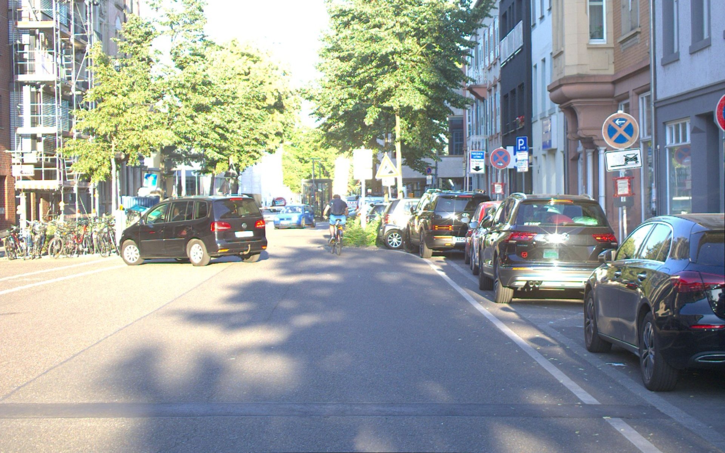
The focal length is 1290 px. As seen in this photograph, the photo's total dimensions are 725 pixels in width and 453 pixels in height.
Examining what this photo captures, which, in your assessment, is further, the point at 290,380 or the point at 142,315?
the point at 142,315

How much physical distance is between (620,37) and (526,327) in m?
19.0

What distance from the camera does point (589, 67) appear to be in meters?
33.2

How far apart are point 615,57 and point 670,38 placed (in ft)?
15.7

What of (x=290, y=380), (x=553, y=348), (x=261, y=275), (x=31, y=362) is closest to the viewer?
(x=290, y=380)

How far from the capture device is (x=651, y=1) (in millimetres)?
30754

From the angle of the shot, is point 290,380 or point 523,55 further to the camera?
point 523,55

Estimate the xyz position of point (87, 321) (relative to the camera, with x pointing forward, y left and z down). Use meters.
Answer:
(16.56, 3.49, 1.27)

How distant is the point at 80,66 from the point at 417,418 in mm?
53299

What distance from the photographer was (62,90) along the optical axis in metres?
51.7

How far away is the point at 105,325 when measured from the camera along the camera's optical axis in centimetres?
1585

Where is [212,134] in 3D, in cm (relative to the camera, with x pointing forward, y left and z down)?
(5160, 588, -347)

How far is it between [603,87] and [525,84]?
66.3ft

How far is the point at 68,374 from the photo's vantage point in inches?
444

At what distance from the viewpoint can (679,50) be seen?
90.8 feet

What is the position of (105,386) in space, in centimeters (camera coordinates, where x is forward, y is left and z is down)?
(1054, 208, 134)

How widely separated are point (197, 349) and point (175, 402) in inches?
134

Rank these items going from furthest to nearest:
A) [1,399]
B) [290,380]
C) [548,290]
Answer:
[548,290], [290,380], [1,399]

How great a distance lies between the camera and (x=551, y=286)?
61.4 ft

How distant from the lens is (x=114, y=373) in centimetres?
1127

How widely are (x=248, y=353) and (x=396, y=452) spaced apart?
16.7 feet

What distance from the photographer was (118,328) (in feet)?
50.9
